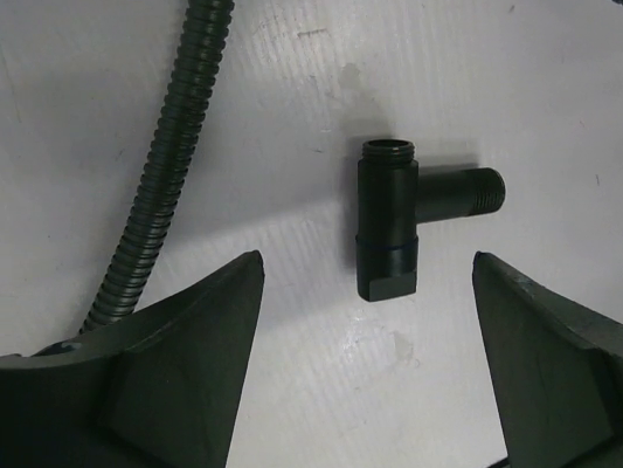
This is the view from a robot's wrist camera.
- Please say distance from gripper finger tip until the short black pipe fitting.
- About 3.5 centimetres straight-line.
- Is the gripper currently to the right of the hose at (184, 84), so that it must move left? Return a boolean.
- true
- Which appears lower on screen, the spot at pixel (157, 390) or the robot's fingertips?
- In the photo, the spot at pixel (157, 390) appears lower than the robot's fingertips.
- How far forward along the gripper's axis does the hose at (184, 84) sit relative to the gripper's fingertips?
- About 4.0 centimetres.
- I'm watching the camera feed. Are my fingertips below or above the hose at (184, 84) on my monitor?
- The fingertips appear below the hose at (184, 84) in the photo.
